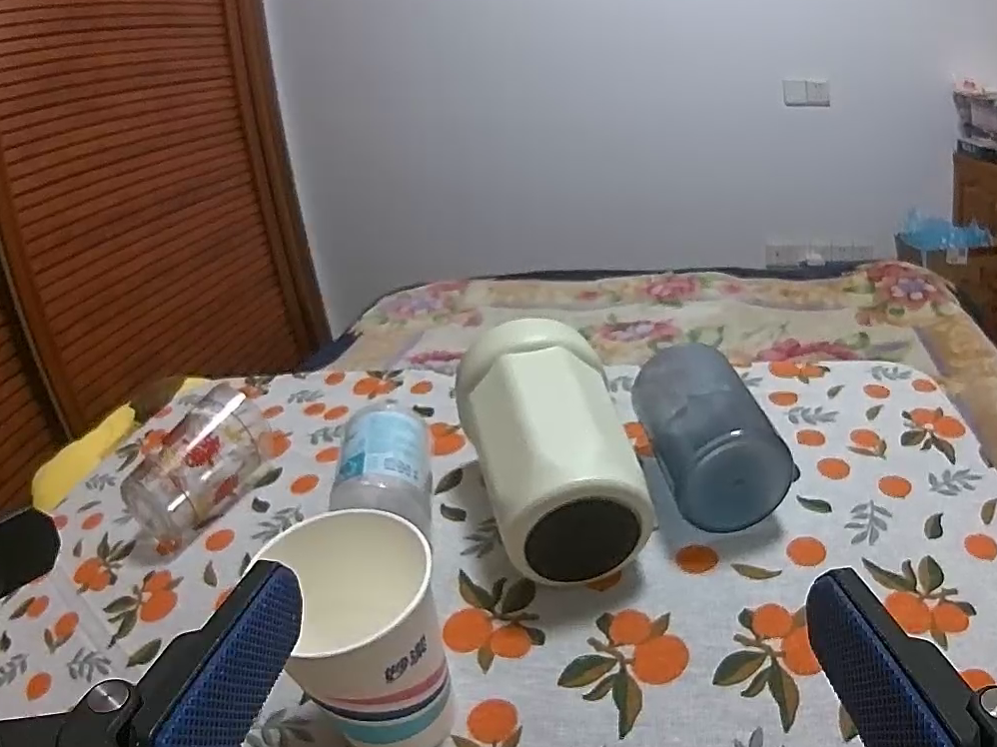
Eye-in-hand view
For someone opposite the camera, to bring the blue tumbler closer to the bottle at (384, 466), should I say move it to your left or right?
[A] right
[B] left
[A]
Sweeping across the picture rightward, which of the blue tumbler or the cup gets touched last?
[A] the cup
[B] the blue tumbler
[B]
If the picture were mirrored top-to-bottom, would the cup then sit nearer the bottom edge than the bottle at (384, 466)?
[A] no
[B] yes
[A]
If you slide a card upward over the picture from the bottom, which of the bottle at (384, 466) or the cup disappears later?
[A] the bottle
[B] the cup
[A]
